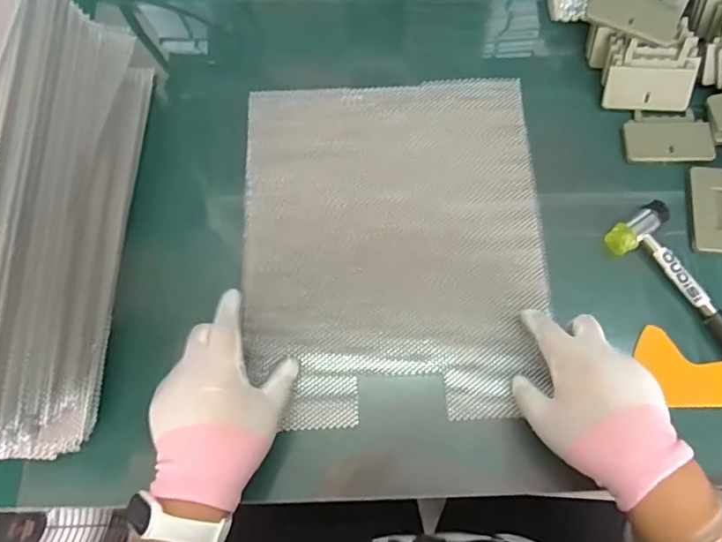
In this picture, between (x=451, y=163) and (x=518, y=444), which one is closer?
(x=518, y=444)

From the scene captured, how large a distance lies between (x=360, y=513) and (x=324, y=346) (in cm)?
32.5

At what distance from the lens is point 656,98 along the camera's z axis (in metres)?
0.528

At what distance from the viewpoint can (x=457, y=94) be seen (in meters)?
0.552

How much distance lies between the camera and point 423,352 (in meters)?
0.490

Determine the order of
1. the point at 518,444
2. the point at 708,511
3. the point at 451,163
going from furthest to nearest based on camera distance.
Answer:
the point at 451,163, the point at 518,444, the point at 708,511

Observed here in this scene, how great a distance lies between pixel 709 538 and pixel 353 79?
1.925 ft

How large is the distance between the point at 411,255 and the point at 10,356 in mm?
317

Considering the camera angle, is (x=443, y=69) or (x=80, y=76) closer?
(x=80, y=76)

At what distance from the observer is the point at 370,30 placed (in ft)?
2.161

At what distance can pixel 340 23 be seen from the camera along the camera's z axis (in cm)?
64.9

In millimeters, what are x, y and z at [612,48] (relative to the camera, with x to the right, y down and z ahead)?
(247, -219, 524)

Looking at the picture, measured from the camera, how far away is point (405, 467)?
19.63 inches

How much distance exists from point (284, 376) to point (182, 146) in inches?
15.77

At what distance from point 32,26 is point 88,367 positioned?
26.1 centimetres

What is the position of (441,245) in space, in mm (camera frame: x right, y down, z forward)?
(77, -24, 519)

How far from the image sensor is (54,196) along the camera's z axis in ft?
1.439

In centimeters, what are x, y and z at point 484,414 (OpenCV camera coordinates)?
(10.6, 12.2, 46.3)

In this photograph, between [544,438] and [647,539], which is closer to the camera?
[647,539]

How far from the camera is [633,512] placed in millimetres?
357

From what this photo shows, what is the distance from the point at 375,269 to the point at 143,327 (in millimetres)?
359

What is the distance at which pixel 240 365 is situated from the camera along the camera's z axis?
43.4 cm

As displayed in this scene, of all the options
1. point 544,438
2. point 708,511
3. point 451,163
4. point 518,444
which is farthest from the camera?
point 451,163
